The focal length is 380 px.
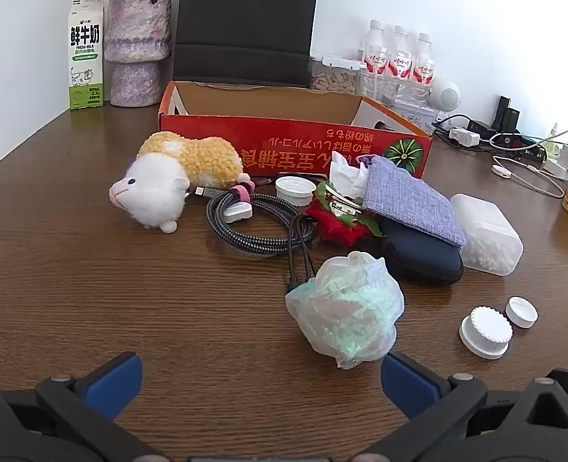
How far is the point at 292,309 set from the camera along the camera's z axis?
214 millimetres

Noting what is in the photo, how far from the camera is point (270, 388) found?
192 mm

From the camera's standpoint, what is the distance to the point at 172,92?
501 mm

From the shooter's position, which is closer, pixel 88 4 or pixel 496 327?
pixel 496 327

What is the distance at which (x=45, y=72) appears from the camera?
2.242ft

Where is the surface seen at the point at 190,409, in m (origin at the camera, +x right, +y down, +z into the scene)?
(-0.047, 0.091, 0.173)

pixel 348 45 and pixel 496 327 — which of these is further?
pixel 348 45

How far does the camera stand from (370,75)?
0.697m

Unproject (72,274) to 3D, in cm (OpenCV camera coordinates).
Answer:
(-15.6, 3.0, 24.5)

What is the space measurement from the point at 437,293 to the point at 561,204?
0.512m

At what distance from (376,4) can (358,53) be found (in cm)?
13.3

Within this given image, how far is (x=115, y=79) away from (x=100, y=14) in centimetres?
14.2

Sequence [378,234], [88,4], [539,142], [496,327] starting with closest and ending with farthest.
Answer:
[496,327] < [378,234] < [88,4] < [539,142]

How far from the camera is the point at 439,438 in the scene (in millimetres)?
66

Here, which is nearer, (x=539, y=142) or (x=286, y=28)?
(x=286, y=28)

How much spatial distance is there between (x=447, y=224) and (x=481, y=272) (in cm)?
6.3

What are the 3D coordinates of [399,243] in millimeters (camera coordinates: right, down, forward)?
(93, 9, 294)

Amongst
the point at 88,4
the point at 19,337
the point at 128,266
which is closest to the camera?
the point at 19,337

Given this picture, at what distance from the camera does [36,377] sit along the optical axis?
0.167m

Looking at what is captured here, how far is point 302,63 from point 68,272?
0.587 metres

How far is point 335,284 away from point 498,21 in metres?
0.968

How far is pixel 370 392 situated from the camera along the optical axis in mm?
197

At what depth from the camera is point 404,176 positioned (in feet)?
1.181
